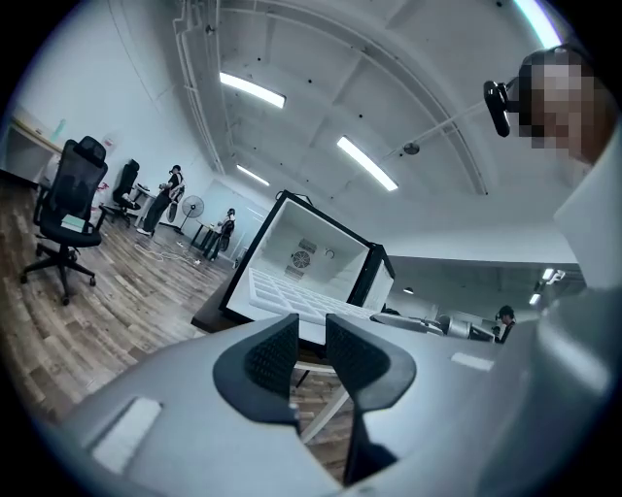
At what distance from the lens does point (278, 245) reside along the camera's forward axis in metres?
0.661

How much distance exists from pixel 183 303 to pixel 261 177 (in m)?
4.854

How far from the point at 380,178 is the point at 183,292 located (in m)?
3.237

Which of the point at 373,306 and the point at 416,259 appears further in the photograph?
the point at 416,259

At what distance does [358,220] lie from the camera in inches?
195.00

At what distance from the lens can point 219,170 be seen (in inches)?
170.13

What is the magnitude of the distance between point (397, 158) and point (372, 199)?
1519 mm

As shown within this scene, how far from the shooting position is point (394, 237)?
3339mm

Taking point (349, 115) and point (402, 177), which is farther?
point (402, 177)

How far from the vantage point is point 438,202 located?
250.3 centimetres

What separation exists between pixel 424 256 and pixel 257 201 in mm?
5173

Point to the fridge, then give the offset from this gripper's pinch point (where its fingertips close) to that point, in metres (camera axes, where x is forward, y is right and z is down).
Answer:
[311,251], offset (0.596, -0.012, -0.018)

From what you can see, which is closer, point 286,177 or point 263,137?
point 263,137

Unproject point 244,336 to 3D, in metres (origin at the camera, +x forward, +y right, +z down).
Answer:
(0.065, -0.035, 0.048)

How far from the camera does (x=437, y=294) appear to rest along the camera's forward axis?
344.9 centimetres

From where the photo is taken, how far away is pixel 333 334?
0.306 feet

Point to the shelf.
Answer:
[293, 291]

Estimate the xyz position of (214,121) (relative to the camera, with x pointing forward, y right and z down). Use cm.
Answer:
(251.2, -237.2, -298.1)

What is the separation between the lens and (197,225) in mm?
3997
